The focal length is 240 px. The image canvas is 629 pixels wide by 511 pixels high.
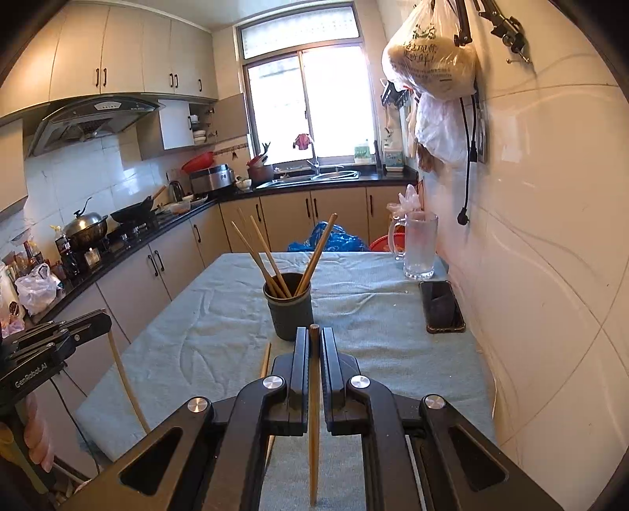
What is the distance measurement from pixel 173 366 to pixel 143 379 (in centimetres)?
7.3

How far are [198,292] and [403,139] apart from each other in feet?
5.46

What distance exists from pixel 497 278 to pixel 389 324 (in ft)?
1.04

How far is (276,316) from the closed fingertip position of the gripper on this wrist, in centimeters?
28.6

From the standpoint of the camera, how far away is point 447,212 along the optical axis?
2.723ft

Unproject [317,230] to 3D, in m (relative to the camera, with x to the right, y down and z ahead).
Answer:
(0.038, -0.196, 1.149)

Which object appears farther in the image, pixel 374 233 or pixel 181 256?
pixel 374 233

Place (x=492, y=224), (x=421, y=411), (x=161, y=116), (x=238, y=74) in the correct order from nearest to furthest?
(x=421, y=411)
(x=492, y=224)
(x=161, y=116)
(x=238, y=74)

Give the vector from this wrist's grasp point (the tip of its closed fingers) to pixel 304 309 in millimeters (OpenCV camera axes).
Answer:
(-10, 27, 273)

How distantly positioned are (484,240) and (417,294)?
26.9cm

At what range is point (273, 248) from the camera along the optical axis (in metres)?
1.81

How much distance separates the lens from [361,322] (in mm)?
450

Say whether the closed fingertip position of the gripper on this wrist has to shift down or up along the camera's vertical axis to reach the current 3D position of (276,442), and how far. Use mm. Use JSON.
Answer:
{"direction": "down", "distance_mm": 187}

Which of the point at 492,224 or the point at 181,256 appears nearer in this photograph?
the point at 492,224

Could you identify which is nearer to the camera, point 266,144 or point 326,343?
point 326,343

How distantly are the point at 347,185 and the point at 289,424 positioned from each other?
5.056ft

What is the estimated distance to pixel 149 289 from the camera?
109.9 centimetres

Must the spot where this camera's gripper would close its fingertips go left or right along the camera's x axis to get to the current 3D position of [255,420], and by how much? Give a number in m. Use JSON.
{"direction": "left", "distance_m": 0.017}

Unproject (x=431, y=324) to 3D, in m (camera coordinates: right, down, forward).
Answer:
(0.225, 0.099, 0.399)

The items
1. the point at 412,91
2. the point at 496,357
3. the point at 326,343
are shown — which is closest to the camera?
the point at 326,343

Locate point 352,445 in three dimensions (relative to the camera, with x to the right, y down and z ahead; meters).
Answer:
(0.053, 0.218, 0.241)

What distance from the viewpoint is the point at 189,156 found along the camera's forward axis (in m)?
1.95

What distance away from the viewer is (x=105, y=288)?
810mm

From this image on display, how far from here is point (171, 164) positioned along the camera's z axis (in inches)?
69.38

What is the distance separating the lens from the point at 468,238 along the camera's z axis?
638 millimetres

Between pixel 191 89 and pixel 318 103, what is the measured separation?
1.10 meters

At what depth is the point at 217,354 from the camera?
409 mm
